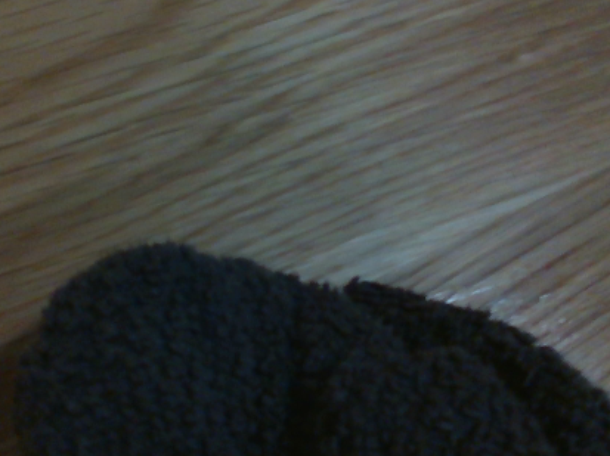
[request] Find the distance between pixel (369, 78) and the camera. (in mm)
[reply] 227 millimetres.
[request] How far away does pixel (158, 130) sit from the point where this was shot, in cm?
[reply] Maybe 21.5 centimetres.
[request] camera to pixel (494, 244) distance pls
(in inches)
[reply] About 8.8 inches.
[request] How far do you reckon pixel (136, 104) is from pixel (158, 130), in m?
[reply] Roughly 0.009 metres.
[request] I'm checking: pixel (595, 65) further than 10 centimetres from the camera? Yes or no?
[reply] yes
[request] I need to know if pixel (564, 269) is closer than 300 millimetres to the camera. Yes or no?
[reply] yes
